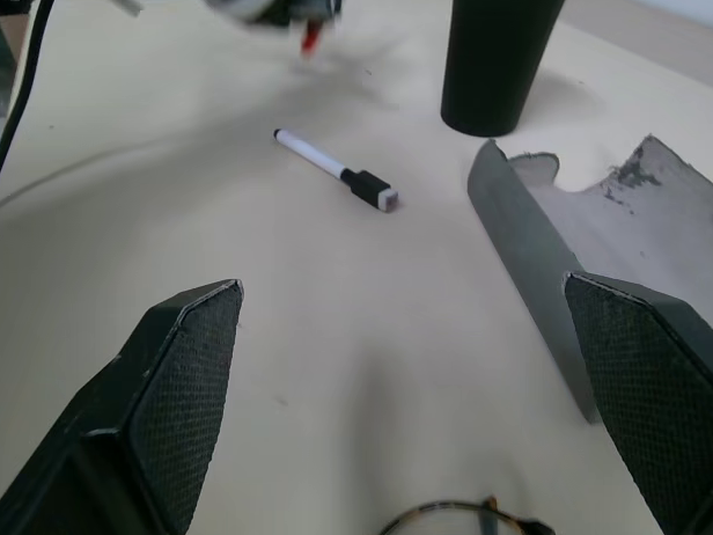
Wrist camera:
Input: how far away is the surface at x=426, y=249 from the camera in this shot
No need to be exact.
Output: 10 in
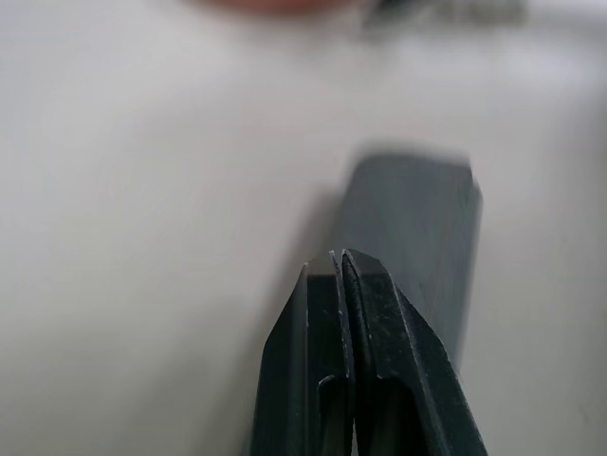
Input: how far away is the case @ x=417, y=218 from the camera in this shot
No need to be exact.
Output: 6 in
